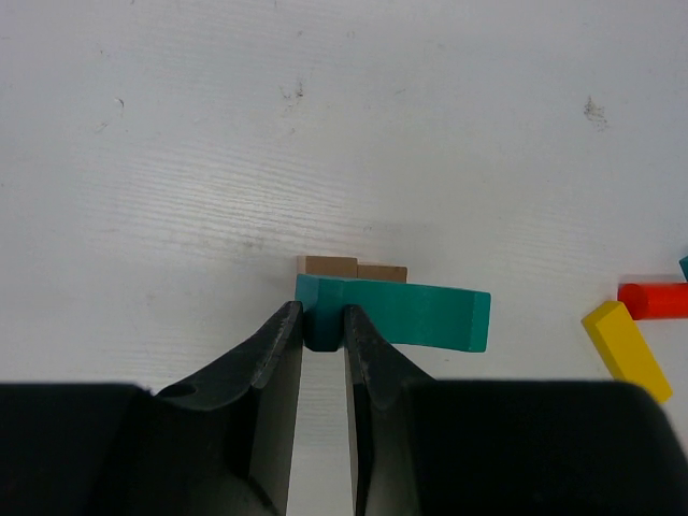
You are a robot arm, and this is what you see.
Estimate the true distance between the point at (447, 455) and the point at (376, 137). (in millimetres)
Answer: 236 mm
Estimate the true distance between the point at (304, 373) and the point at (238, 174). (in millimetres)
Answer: 119 mm
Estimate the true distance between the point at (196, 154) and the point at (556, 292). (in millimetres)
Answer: 238 mm
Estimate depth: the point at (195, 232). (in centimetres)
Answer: 23.1 cm
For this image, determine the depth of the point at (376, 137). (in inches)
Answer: 9.8 in
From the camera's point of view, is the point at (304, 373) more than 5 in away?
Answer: yes
